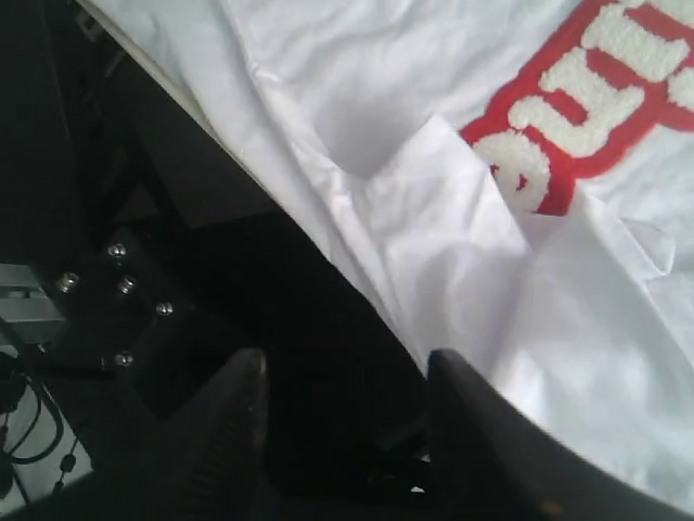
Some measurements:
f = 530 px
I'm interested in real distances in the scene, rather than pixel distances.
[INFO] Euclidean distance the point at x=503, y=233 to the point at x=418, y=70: 10.4 cm
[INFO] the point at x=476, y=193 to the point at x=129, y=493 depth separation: 21.8 cm
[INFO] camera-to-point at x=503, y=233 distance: 27.9 cm
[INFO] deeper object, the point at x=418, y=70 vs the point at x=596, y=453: The point at x=418, y=70
